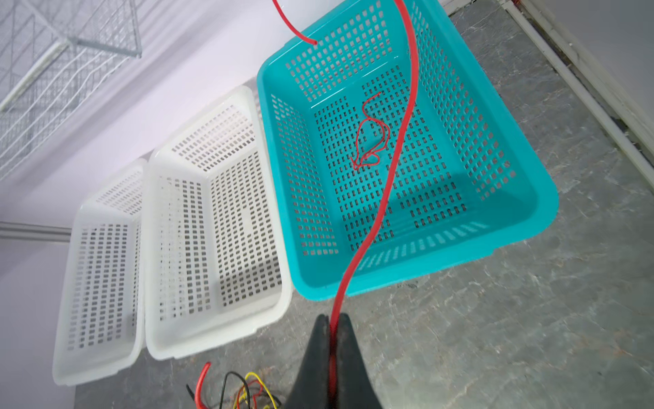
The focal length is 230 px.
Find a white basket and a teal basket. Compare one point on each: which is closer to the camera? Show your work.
White basket: at (219, 288), depth ~ 43.2 cm
Teal basket: at (475, 198), depth ~ 29.2 cm
Compare the depths: 29.2 < 43.2
Closer to the camera: teal basket
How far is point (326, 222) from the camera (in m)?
0.348
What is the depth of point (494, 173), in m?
0.245
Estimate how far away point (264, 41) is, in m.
0.378
